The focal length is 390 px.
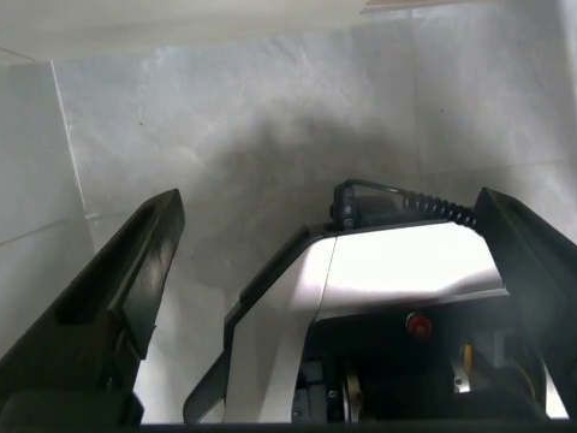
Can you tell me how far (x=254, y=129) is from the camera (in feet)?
2.01

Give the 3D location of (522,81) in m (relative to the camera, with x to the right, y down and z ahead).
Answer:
(0.380, -0.220, 0.620)

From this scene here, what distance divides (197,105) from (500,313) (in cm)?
50.2

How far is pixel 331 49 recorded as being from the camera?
0.59 m

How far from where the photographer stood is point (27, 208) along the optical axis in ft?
1.63

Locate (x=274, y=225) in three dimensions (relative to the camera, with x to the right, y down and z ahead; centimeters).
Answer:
(-2.3, 1.5, 65.3)

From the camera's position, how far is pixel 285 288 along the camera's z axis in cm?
41.9

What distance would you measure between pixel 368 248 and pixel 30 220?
42.0cm

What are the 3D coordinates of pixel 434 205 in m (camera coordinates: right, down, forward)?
(0.158, -0.012, 0.417)

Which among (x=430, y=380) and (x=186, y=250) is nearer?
(x=430, y=380)

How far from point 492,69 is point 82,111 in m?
0.64

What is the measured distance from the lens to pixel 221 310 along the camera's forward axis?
68.5cm

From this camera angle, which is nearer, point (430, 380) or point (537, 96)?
point (430, 380)

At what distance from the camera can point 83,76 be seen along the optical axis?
582 millimetres

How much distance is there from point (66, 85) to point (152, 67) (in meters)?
0.13

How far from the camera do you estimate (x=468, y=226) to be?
40.7cm

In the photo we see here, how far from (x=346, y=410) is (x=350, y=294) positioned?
0.17 metres

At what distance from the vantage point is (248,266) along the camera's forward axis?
0.67 meters

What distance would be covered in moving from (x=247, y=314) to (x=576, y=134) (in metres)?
0.63

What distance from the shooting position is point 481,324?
1.468ft
